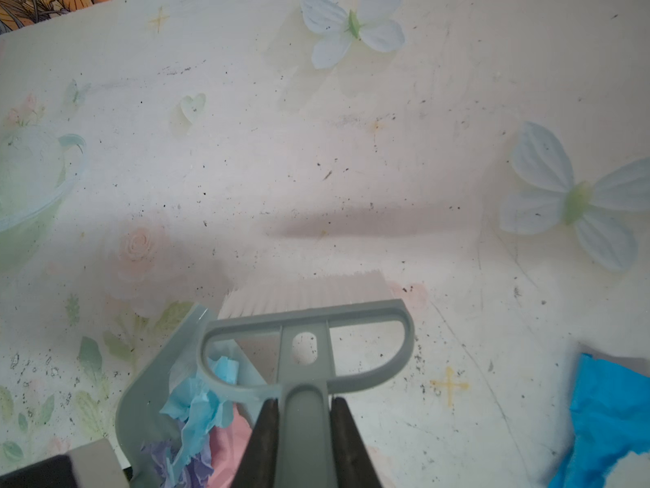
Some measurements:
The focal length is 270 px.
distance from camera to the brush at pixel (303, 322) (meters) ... 0.13
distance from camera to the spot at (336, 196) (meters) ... 0.25
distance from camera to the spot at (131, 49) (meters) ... 0.34
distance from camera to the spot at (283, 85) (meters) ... 0.29
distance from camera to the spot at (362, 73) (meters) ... 0.27
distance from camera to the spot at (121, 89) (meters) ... 0.34
